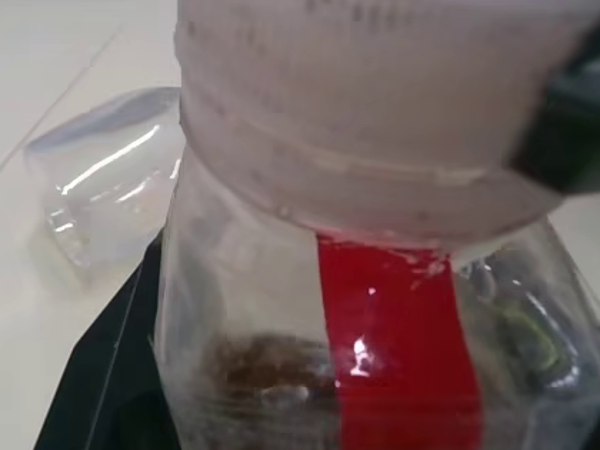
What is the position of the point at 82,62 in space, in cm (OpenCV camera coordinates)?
(-16.9, -12.6, 41.9)

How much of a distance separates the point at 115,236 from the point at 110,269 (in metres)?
0.020

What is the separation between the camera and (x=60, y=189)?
234mm

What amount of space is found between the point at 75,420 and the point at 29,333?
0.196m

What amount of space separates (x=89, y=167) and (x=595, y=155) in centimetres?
22.4

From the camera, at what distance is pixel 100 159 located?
239 millimetres

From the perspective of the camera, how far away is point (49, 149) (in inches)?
9.23

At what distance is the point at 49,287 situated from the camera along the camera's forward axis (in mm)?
248

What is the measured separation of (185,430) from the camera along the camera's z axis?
62 millimetres

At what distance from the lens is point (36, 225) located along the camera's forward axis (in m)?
0.278

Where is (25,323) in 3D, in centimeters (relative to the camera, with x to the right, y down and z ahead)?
(-11.6, 4.2, 23.3)

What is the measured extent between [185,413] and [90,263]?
0.201m

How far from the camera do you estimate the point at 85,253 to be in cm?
24.2

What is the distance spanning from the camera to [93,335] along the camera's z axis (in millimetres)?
65
